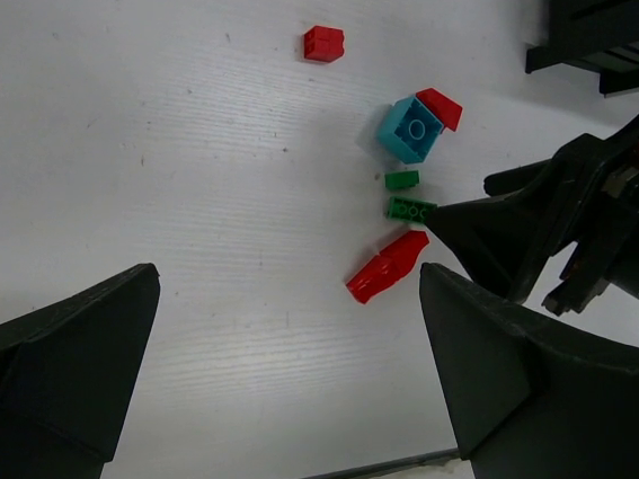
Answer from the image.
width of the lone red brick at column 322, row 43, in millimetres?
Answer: 25
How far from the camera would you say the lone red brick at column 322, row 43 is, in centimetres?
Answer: 26.6
